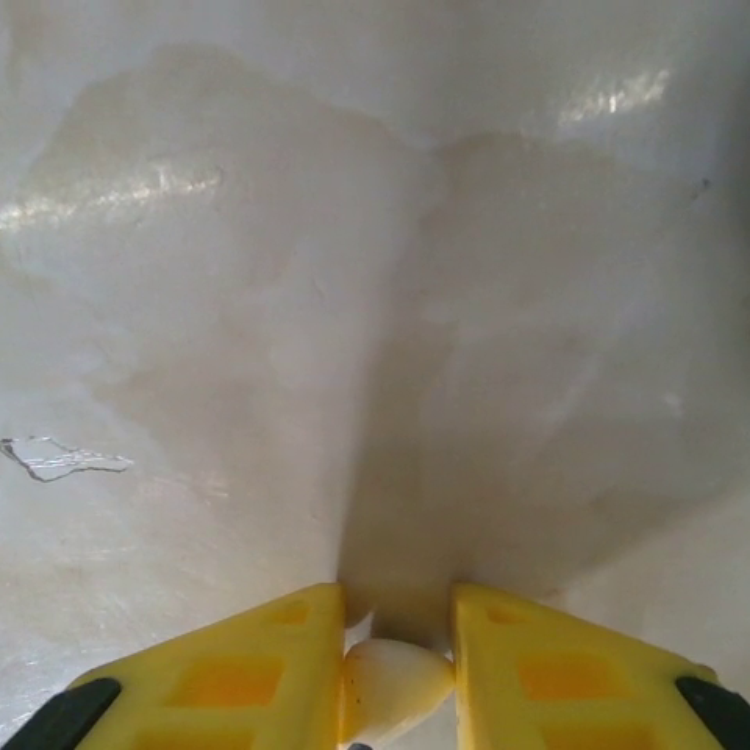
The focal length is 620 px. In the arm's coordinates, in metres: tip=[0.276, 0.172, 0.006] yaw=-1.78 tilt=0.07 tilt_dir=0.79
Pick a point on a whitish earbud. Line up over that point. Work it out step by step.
Whitish earbud: at (394, 688)
Spot straight below the gripper: (398, 613)
Error right in the image ≈ 0.000 m
Error up in the image ≈ -0.004 m
Image right, in the arm's axes = (cos(yaw), sin(yaw)) = (cos(-1.78), sin(-1.78)) = (-0.208, -0.978)
Image up, in the arm's axes = (-sin(yaw), cos(yaw)) = (0.978, -0.208)
Move = error right × image right + error up × image up = 0.000 × (-0.208, -0.978) + (-0.004) × (0.978, -0.208) = (-0.004, 0.001) m
Goal = tip + move = (0.276, 0.172) + (-0.004, 0.001) = (0.272, 0.173) m
Length of the move = √((-0.004)² + 0.001²) = 0.004 m
Lined up before the move (within 0.02 m)? 0.004 < 0.02, so yes
